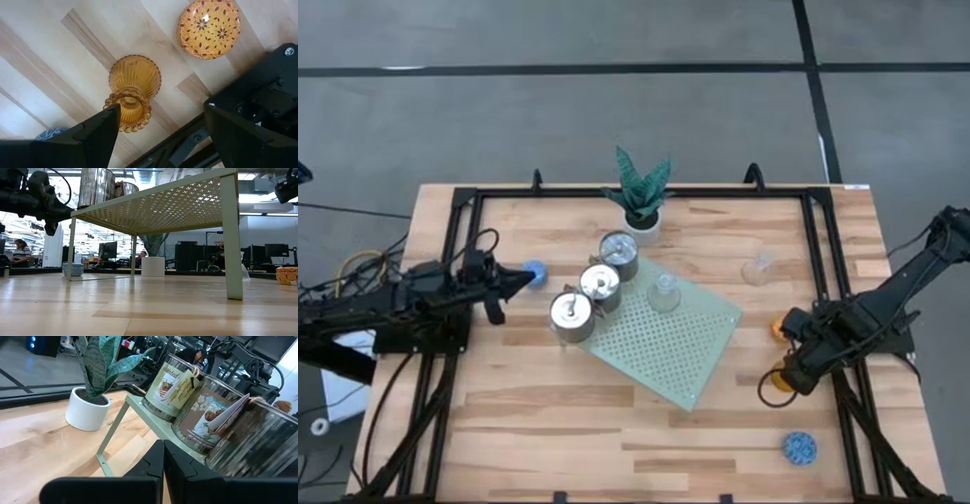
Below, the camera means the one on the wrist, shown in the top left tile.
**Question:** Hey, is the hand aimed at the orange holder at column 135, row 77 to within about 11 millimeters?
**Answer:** no

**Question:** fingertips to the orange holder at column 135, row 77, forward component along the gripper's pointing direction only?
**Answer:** about 2.3 inches

